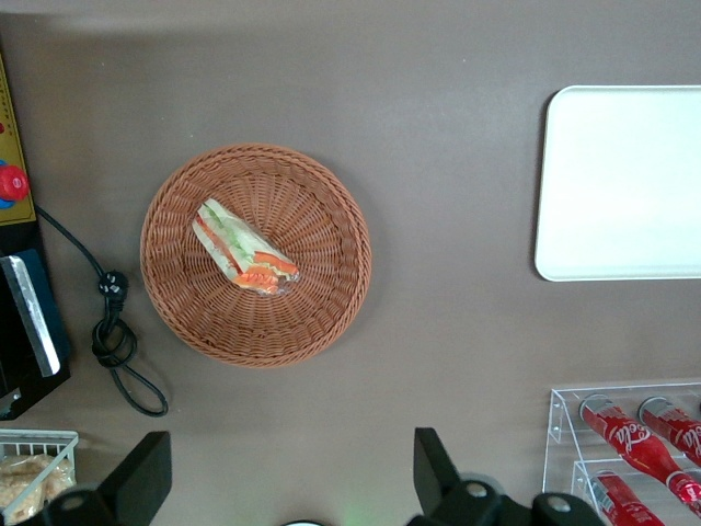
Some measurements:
Q: If the tray seen at (619, 214) is the target, which direction of camera turn would correct the aim, right or left?
A: right
Q: Cutting the print down the middle and keeping only the right piece, would you still have most of the tray seen at (619, 214)?
A: yes
